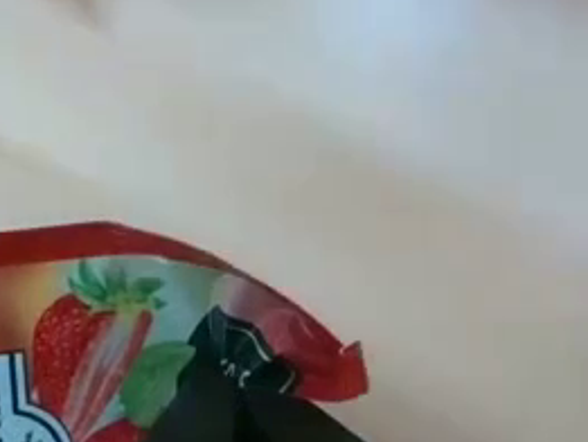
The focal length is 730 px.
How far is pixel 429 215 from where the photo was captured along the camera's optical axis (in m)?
0.186

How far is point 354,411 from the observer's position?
187 millimetres

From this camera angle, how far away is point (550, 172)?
0.182 m

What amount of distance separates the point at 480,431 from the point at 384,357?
28 millimetres

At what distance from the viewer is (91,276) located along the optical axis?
98 mm

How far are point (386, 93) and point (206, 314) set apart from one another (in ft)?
0.327

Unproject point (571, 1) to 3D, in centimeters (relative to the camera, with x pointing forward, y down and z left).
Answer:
(18.2, -4.9, -6.1)

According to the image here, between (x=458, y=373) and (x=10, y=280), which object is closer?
(x=10, y=280)

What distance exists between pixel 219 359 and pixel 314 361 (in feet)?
0.048

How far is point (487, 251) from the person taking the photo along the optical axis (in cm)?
18.4

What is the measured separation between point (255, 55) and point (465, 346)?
89 mm

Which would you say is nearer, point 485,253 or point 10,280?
point 10,280

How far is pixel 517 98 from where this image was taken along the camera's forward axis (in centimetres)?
18.3

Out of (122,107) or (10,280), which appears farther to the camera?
(122,107)

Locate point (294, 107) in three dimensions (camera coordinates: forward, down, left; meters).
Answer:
(0.190, -0.029, 0.001)

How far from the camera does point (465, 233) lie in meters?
0.184

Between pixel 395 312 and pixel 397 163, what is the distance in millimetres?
36

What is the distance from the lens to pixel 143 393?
0.101 metres

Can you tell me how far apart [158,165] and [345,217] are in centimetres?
5.1

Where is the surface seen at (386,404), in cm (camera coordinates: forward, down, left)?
(18.6, 4.6, -2.2)

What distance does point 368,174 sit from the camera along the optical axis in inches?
7.39
